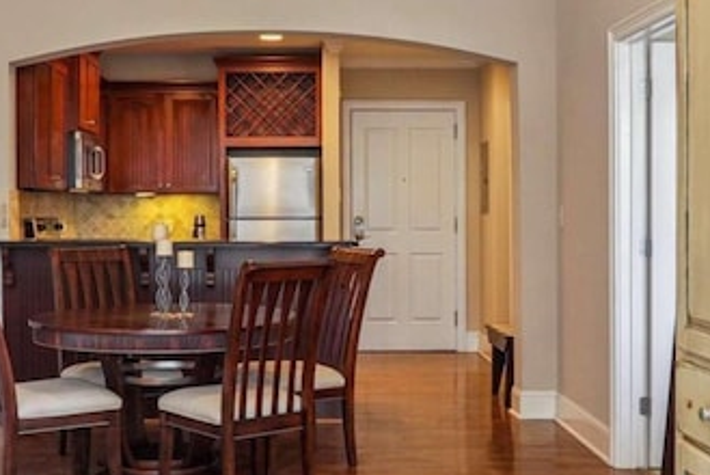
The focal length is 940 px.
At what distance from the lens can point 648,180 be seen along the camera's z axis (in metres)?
4.40

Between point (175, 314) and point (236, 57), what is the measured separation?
4106mm

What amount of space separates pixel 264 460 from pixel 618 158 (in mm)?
2139

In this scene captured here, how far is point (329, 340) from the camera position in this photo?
4636 mm

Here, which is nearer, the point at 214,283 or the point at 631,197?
the point at 631,197

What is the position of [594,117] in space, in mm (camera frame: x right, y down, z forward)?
(1197, -599, 4766)

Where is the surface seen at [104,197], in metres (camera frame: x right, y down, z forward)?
(-2.25, -0.36, 8.36)

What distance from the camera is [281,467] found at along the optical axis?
447 centimetres

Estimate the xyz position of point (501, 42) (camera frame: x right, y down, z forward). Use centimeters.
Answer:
(84, -112, 546)

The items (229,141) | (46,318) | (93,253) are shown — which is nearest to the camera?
(46,318)

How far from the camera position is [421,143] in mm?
8724

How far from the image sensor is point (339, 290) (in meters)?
4.51

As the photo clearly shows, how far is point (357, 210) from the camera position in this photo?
8644mm

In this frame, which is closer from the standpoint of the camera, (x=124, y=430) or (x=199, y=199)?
(x=124, y=430)

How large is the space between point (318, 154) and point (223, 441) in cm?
454

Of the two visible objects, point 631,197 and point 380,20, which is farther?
point 380,20

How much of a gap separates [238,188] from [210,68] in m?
1.16

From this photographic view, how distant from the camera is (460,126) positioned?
8.73 meters

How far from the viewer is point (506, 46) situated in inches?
215

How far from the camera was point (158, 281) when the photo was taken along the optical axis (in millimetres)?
4333

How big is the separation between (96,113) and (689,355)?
6.27 meters

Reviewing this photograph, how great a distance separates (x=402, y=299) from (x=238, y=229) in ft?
5.68

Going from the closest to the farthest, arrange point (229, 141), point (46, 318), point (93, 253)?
point (46, 318), point (93, 253), point (229, 141)
